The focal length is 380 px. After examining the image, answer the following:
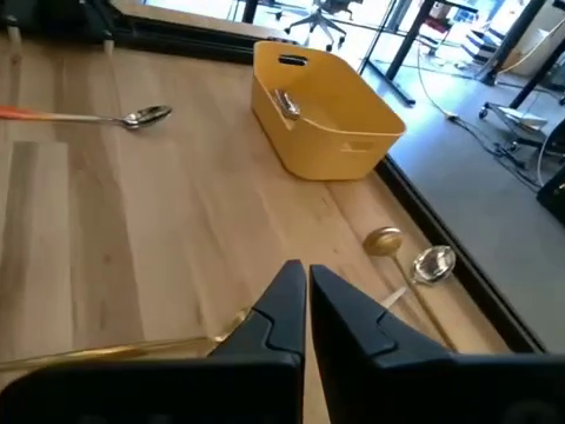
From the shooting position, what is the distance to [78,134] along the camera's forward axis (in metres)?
0.38

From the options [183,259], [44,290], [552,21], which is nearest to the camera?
[44,290]

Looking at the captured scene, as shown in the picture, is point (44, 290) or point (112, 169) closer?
point (44, 290)

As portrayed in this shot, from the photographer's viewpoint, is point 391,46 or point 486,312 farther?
point 391,46

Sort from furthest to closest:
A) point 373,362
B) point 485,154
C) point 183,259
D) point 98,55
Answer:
point 485,154 > point 98,55 > point 183,259 > point 373,362

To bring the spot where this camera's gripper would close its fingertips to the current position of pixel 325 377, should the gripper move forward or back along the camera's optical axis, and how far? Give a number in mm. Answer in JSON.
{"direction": "back", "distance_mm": 25}

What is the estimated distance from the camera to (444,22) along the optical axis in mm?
3935

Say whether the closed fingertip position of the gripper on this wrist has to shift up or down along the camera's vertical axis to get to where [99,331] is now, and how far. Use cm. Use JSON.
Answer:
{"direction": "down", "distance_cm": 6.2}

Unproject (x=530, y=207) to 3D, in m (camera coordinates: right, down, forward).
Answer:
(1.623, -0.027, 2.495)

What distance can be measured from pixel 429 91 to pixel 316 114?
3.27m

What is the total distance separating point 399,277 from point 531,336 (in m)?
0.13

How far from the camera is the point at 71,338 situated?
244 millimetres

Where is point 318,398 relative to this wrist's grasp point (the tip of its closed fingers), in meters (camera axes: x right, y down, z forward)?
(0.016, 0.114, 0.161)

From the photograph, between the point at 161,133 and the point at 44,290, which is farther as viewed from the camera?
the point at 161,133

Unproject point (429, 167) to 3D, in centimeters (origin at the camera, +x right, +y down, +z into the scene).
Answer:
(93.6, -28.2, 244.3)

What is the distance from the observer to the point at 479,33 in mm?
4315

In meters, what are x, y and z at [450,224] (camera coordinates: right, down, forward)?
(0.909, 0.067, 2.071)

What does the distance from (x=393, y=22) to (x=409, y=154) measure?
186.3 cm

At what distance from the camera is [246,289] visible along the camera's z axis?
1.035 ft

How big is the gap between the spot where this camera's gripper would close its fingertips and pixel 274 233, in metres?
0.26

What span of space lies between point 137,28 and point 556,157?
344.0cm

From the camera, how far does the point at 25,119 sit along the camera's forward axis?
0.37 meters

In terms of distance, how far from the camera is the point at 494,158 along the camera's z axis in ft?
9.40

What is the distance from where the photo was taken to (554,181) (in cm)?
254.2

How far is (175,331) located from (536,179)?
3.19m

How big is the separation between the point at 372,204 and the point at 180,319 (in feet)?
0.88

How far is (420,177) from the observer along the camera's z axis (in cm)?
232.6
